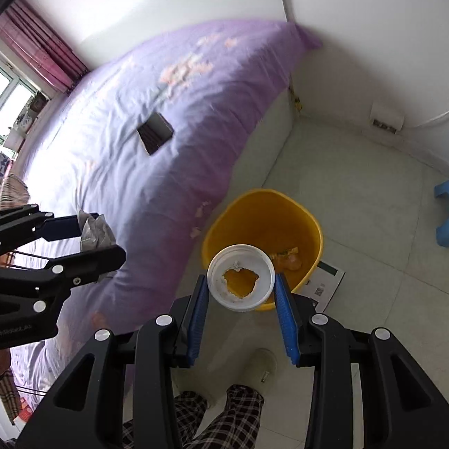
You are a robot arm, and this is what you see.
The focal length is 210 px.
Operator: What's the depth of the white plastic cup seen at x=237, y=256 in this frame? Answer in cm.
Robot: 12.7 cm.
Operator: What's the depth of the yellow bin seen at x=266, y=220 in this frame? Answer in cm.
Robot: 55.8 cm.
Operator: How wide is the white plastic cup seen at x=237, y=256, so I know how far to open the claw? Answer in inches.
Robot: 1.5 in.
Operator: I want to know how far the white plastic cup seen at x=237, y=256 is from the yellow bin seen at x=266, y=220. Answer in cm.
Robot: 43.6 cm.
